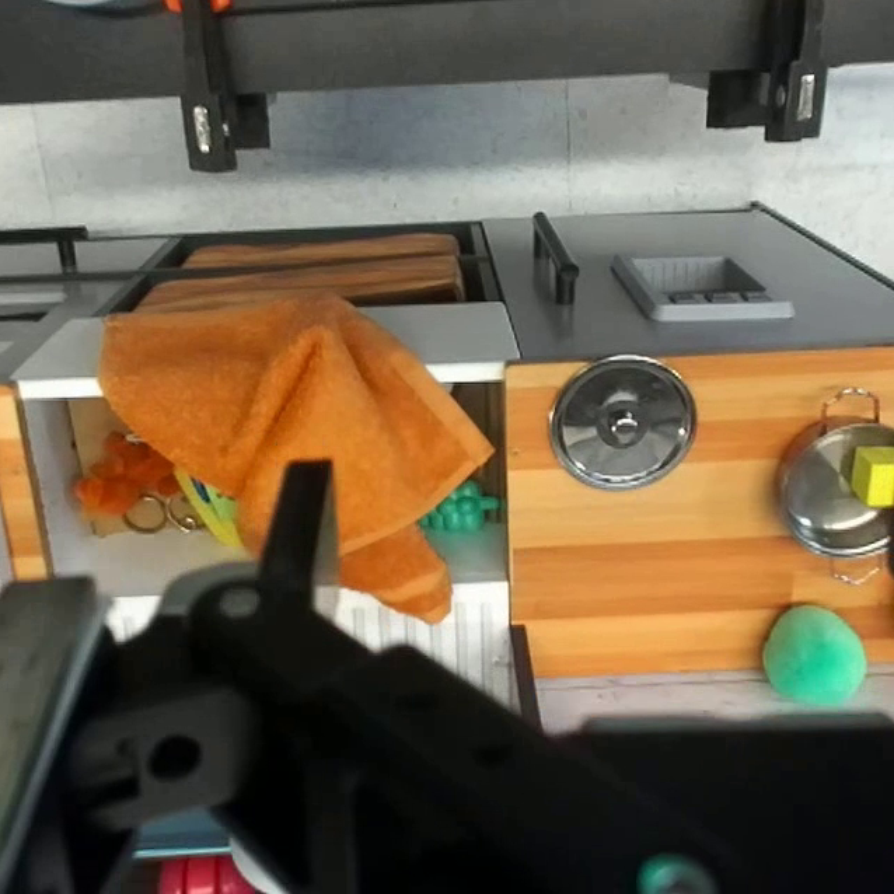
[request] How wide is the lid at (621, 419), for grasping purposes?
1) 19.9 cm
2) 39.8 cm
3) 10.0 cm
4) 79.5 cm
[reply] 3
[request] Find the depth of the small pot at (840, 527).
1) 75.4 cm
2) 53.2 cm
[reply] 1
[request] what depth is the plain green ball at
1) 77.2 cm
2) 11.3 cm
3) 40.7 cm
4) 21.5 cm
[reply] 1
